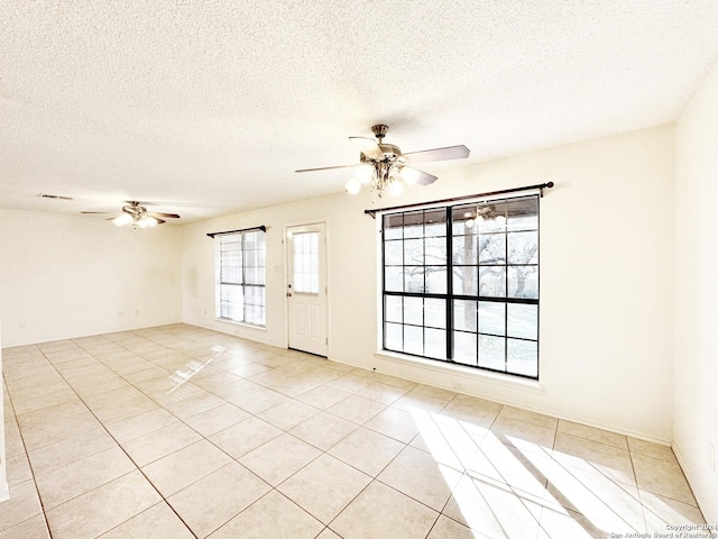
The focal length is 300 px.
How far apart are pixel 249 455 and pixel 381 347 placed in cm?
212

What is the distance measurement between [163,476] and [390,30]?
2.97 m

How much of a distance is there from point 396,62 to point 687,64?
156 cm

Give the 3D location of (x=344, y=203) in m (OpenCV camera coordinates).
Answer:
(-0.20, -0.92, 4.27)

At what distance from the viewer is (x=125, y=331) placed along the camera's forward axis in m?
6.49

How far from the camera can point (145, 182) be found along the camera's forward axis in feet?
12.2

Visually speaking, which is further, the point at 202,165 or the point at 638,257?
the point at 202,165

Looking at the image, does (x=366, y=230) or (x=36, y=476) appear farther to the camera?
(x=366, y=230)

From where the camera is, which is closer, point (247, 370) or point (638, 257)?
point (638, 257)

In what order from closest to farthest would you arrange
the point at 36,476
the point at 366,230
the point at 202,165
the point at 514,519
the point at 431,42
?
the point at 431,42 < the point at 514,519 < the point at 36,476 < the point at 202,165 < the point at 366,230

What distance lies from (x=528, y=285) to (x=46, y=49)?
3.75m

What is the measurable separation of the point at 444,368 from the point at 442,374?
0.08 m

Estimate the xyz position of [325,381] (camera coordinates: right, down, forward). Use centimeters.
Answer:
(-41, 137, 373)

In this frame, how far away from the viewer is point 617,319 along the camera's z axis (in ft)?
8.21

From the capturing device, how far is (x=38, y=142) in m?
2.46

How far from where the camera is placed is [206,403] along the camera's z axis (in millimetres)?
3137

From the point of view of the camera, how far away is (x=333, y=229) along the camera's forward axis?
14.5 ft

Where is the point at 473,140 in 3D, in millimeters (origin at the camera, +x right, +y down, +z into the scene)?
(988, -1104, 2607)

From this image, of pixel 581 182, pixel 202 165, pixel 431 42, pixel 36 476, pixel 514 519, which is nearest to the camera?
pixel 431 42

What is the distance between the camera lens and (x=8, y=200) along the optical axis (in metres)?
4.50

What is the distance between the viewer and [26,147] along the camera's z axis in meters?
2.56

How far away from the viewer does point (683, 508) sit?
1748 mm

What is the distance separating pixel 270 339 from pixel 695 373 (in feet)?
16.9
